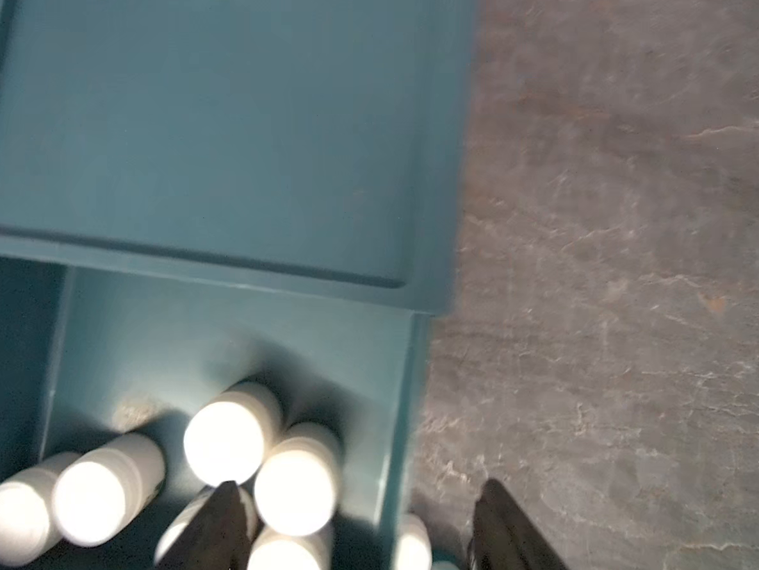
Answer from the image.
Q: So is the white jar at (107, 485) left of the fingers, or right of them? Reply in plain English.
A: To grasp the white jar at (107, 485), the jaws have to slide left.
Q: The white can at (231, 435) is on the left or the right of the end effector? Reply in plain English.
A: In this image, the white can at (231, 435) sits on the gripper's left.
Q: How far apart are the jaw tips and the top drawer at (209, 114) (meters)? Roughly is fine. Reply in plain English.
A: The Euclidean distance from the gripper fingertips to the top drawer at (209, 114) is 0.13 meters.
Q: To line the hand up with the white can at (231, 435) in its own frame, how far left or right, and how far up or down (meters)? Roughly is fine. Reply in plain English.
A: To line the gripper up with the white can at (231, 435) in its own frame, it should move 0.05 meters left and 0.05 meters down.
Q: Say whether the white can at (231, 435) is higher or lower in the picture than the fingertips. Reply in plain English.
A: In the picture, the white can at (231, 435) appears higher than the fingertips.
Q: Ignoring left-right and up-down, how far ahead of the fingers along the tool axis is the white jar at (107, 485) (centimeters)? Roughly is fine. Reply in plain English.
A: Along the gripper's pointing direction, the white jar at (107, 485) lies ahead of the fingertips by 6 centimeters.
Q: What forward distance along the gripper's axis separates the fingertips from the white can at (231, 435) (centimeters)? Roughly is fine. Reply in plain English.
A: Counting only the direction the gripper points, the white can at (231, 435) is ahead of the jaw tips by 7 centimeters.
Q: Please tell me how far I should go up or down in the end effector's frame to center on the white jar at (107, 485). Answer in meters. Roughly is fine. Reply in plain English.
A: For the arm to point straight at the white jar at (107, 485), its up/down shift in the gripper's frame is 0.07 meters down.
